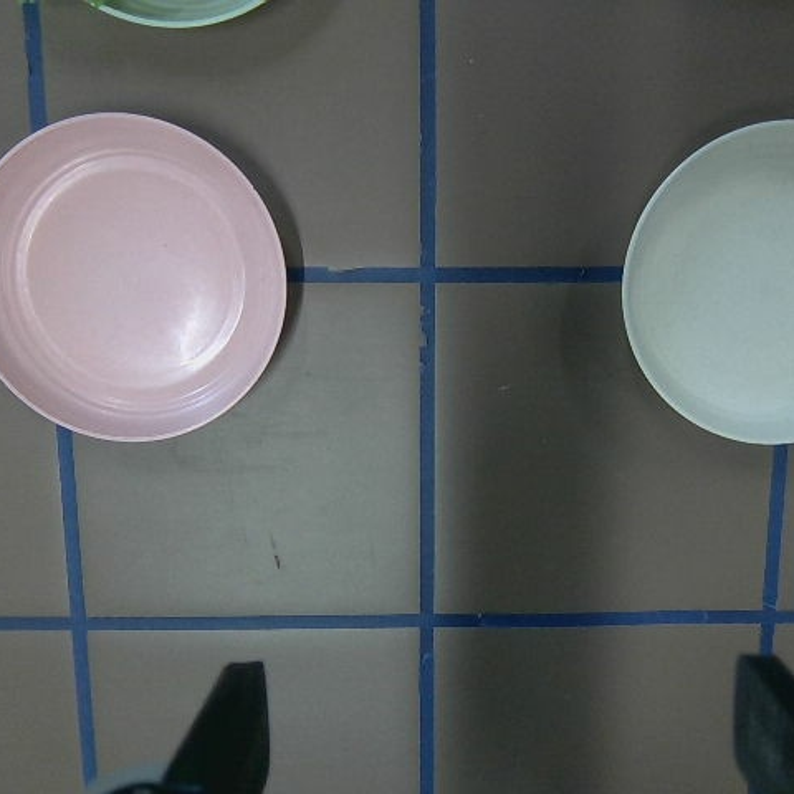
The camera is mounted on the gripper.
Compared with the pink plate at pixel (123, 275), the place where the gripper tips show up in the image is lower.
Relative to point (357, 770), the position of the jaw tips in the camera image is higher.
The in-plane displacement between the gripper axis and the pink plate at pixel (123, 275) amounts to 8.5 inches to the left and 3.9 inches up.
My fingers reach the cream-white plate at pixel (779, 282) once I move 8.2 inches to the right, 3.7 inches up and 13.9 inches forward.
